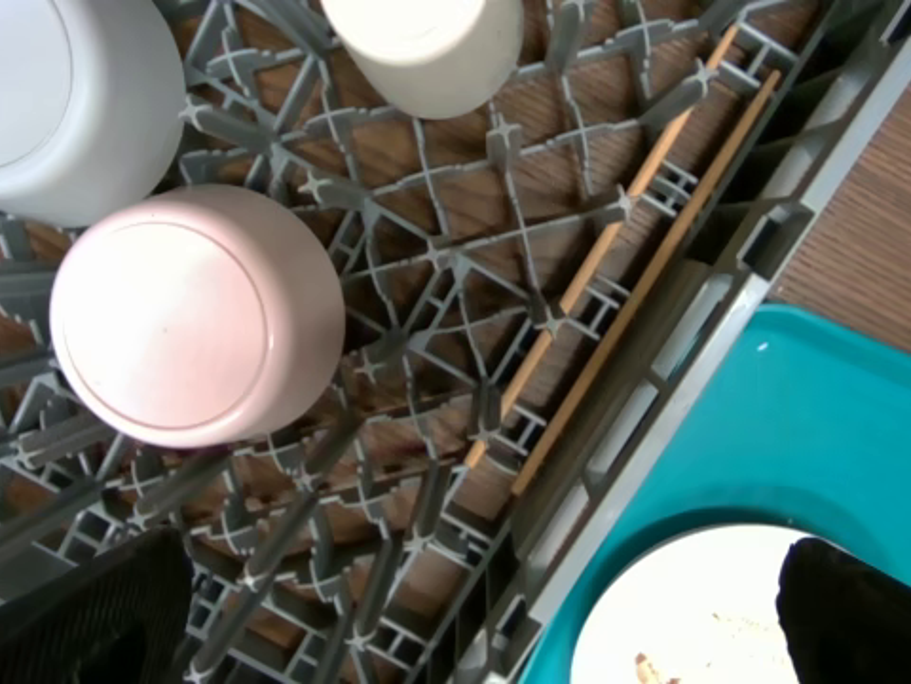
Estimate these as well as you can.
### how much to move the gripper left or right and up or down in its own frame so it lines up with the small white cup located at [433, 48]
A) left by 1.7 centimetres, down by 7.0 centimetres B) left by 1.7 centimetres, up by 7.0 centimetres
B

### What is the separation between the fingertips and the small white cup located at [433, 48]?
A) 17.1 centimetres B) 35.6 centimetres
A

